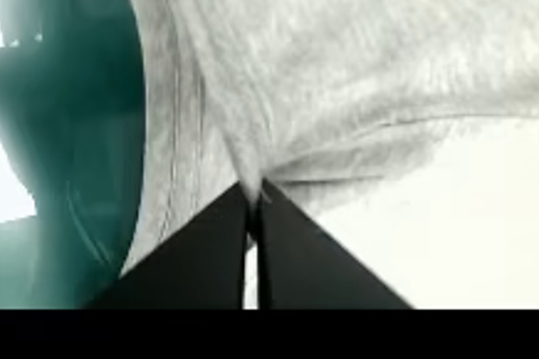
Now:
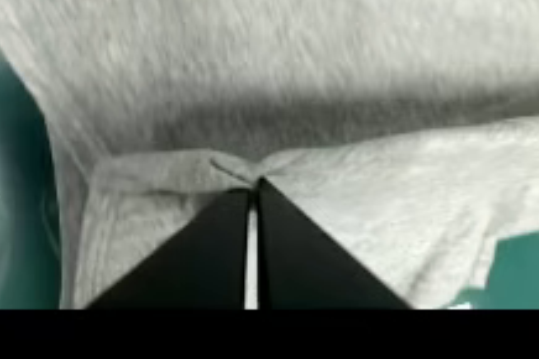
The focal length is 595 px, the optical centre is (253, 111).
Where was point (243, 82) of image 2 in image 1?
out of view
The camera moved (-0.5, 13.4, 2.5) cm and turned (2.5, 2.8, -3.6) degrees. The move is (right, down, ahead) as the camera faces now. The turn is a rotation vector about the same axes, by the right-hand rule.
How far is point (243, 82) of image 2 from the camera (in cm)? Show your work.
Match in image 1: out of view, so can't triangulate
Estimated depth ≈ 16.4 cm
